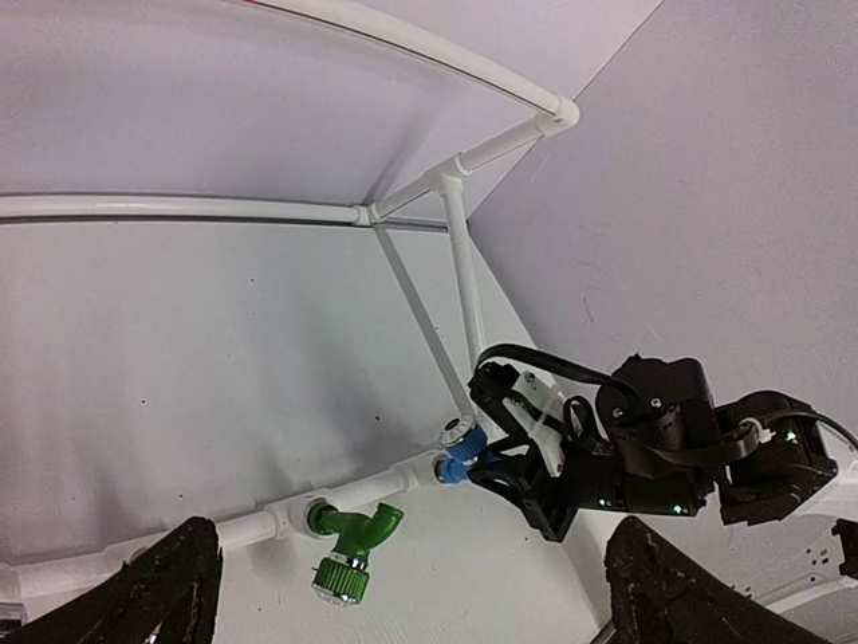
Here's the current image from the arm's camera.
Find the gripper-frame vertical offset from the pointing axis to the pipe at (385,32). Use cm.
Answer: Up 14.7 centimetres
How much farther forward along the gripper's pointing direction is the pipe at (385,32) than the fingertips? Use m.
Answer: 0.286 metres
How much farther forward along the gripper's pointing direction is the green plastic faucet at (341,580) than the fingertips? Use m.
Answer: 0.107 metres
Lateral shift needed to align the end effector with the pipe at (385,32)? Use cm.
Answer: Left 2.5 centimetres
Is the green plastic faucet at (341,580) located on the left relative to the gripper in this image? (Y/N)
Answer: Y
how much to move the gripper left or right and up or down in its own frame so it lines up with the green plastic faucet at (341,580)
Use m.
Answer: Left 0.053 metres, down 0.197 metres
